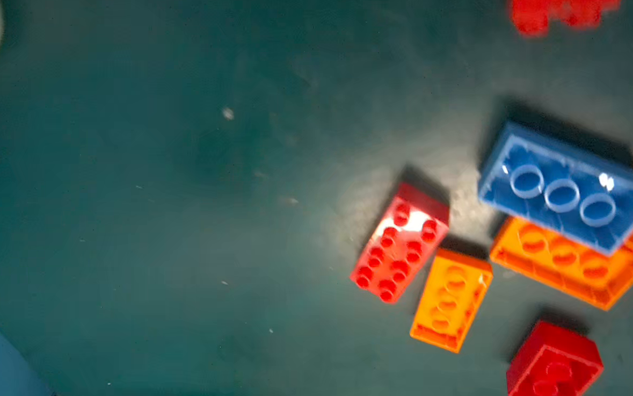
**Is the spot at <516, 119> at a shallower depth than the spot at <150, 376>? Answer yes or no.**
yes

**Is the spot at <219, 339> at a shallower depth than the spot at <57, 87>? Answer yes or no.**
no

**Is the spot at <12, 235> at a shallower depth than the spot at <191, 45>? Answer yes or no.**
no

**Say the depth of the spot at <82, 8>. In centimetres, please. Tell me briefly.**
Seen from the camera, the spot at <82, 8> lies at a depth of 22.9 centimetres.

